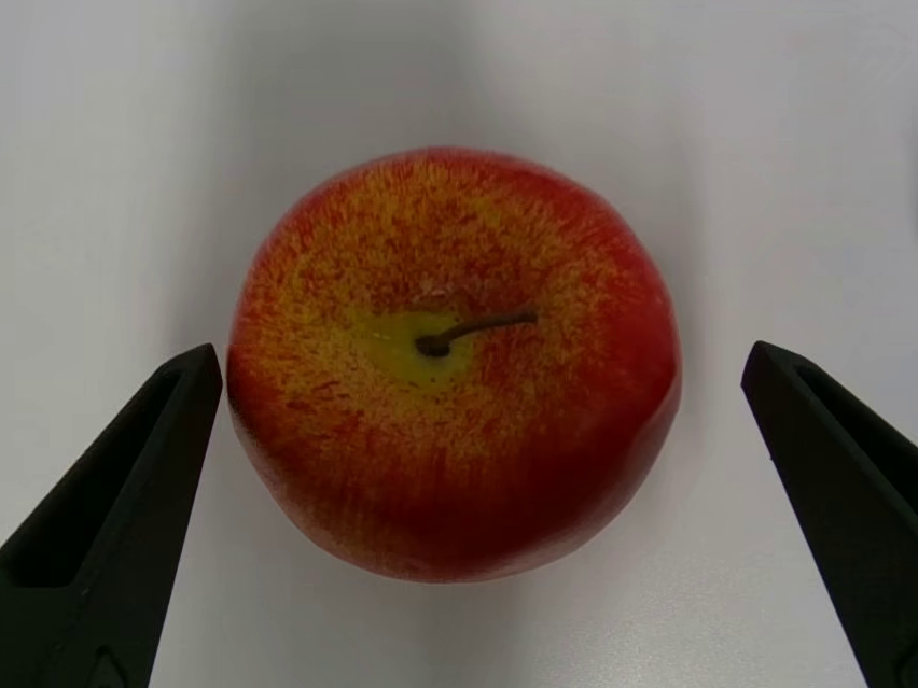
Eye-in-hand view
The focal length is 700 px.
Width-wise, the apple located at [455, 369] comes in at 7.3 cm.
